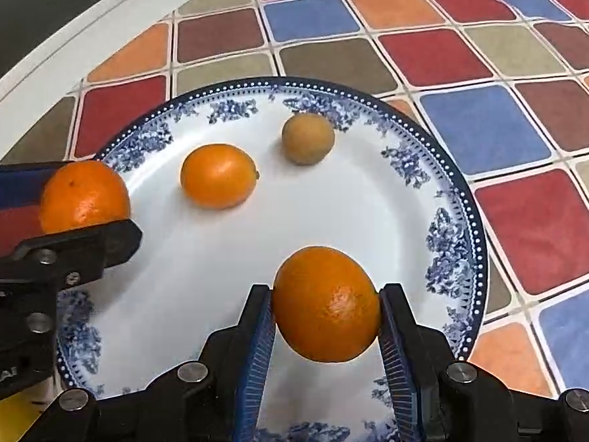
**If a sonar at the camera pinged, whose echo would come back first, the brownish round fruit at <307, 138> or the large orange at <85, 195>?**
the large orange

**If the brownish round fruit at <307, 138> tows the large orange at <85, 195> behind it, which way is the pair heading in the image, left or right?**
right

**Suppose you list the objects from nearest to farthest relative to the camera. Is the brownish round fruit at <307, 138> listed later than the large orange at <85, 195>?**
yes

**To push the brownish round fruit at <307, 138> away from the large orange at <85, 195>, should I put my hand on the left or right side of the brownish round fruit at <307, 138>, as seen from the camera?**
left

